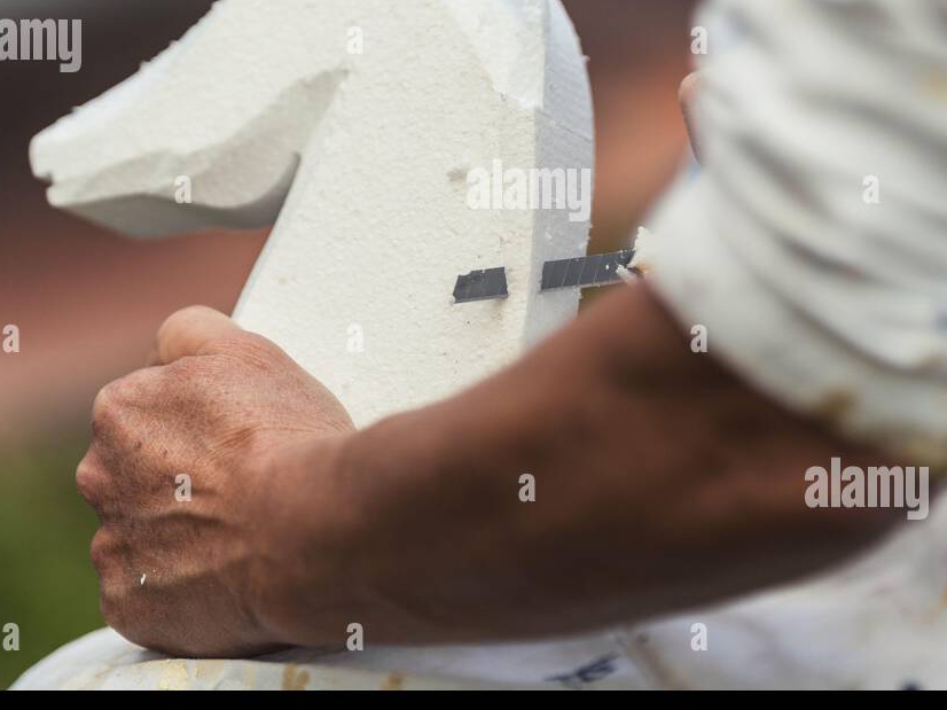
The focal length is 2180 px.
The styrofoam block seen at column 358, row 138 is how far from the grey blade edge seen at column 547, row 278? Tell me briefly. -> 76 mm or so.
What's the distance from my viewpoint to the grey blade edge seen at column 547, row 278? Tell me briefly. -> Somewhere near 679 mm.
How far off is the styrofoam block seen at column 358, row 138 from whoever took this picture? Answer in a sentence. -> It's roughly 692 mm from the lens.
